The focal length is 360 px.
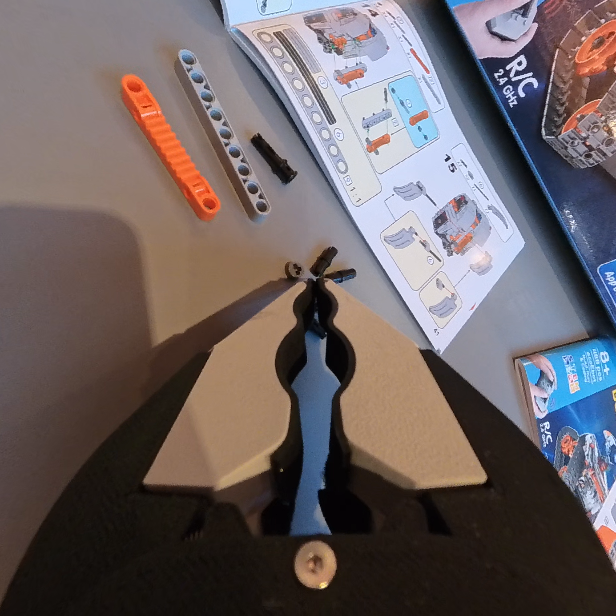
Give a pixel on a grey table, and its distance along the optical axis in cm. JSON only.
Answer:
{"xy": [33, 27], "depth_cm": 12.9}

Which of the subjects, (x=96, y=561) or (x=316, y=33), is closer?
(x=96, y=561)

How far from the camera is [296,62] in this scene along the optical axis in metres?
0.170

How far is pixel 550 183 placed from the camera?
233 millimetres

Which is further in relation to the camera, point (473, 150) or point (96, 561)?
point (473, 150)

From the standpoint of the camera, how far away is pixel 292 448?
0.073 meters

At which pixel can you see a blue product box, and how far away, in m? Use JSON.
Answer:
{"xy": [610, 119], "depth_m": 0.207}

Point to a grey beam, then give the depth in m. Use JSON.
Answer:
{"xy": [223, 135], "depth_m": 0.152}

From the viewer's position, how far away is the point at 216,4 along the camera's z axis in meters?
0.167

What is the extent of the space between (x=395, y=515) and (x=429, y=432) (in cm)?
2.0

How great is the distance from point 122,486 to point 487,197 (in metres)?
0.252

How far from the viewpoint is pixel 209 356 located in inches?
3.75

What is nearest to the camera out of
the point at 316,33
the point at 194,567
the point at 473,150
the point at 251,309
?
the point at 194,567

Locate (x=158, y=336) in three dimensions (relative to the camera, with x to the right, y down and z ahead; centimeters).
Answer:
(-5.2, 1.0, 12.7)

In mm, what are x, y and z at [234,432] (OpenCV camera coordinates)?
(-15, 26, 74)

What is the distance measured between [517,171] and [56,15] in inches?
11.02

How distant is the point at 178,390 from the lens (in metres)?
0.085

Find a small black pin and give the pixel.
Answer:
(317, 326)

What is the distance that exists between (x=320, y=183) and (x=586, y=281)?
0.248 m

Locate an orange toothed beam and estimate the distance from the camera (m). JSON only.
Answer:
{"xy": [169, 147], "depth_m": 0.137}

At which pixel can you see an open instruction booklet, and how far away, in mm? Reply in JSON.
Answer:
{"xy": [356, 119], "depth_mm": 186}

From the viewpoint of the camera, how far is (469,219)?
0.222m

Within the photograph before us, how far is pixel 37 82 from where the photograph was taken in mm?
126
